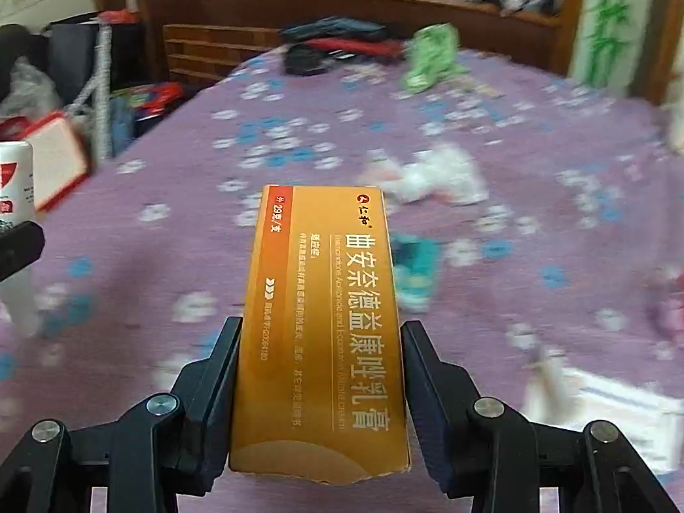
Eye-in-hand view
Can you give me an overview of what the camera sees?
A black two-fingered gripper is in the foreground, with an upright box with Chinese writing between its fingers. Behind it is a cloth-covered surface with a floral pattern and several blurry items scattered around. Some clutter and wooden furniture are visible in the background.
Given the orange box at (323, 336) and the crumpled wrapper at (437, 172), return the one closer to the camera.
orange box
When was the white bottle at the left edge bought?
I can't tell from the photo when it was bought.
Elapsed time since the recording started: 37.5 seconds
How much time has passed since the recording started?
37.5 seconds
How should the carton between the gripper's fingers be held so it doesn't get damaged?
Gently by its sides, without crushing it.
